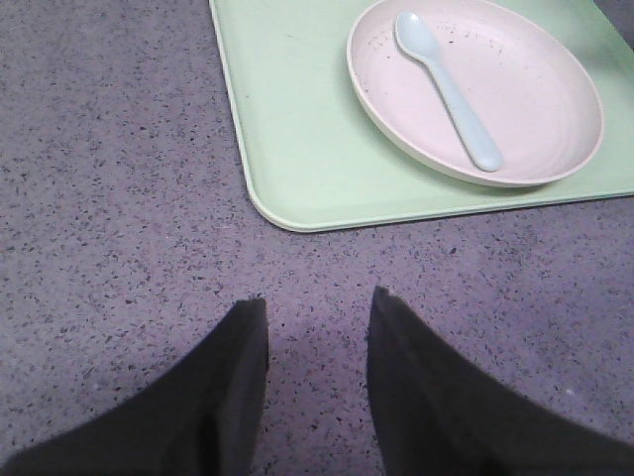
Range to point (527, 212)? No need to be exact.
Estimated at 34 cm.
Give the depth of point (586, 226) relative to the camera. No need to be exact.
34 cm from the camera.
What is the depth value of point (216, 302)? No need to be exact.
26 cm from the camera.
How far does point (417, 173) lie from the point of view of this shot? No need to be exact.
That's 34 cm.
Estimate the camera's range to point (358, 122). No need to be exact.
35 cm from the camera.
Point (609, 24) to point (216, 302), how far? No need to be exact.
Just about 46 cm.
